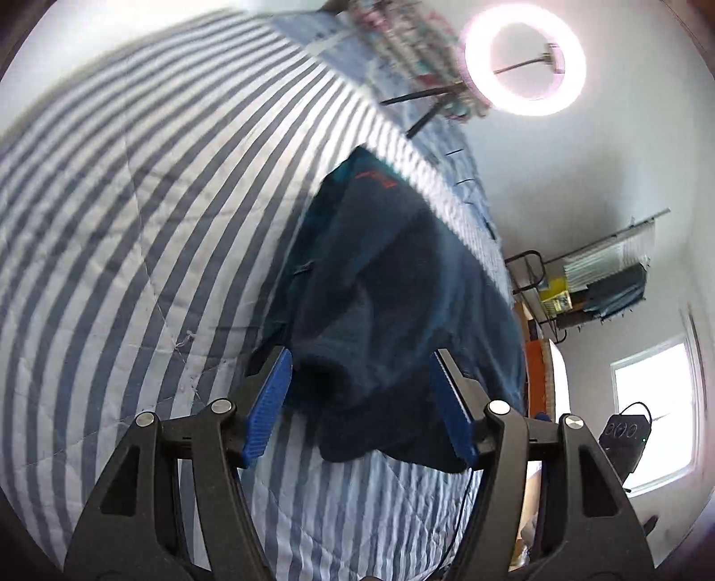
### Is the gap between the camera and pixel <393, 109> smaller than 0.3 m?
Nope.

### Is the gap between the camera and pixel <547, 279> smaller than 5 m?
Yep.

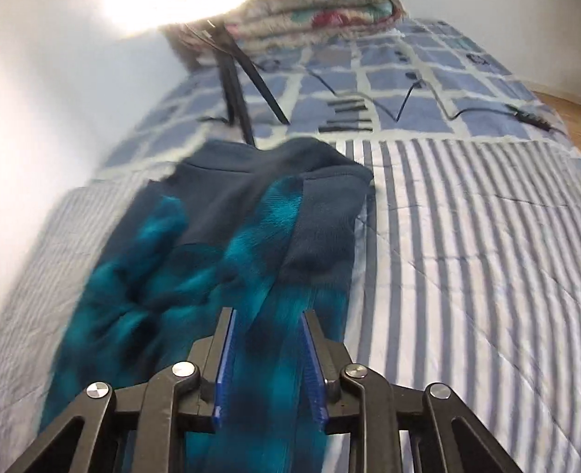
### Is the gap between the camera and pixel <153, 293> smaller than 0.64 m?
Yep.

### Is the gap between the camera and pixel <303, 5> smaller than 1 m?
Yep.

